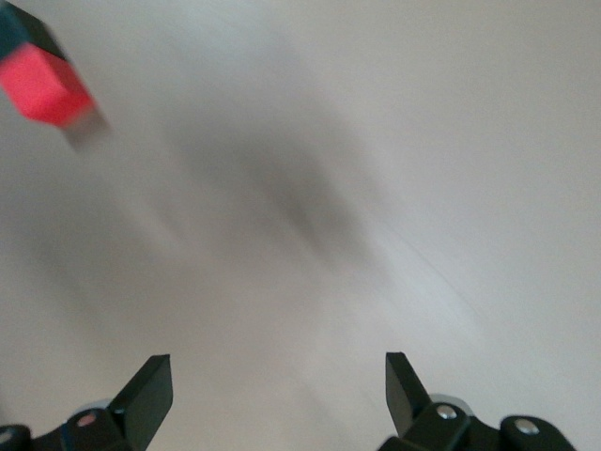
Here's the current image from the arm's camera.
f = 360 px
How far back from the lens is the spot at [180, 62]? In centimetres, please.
Approximately 26.9 centimetres.

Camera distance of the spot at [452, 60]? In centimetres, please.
Roughly 25.0 centimetres from the viewpoint.

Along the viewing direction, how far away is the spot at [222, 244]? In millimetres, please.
278 millimetres from the camera.

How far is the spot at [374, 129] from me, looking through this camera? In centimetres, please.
Looks like 25.9 centimetres.

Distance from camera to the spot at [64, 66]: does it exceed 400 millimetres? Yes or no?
no

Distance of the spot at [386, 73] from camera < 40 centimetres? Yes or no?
yes

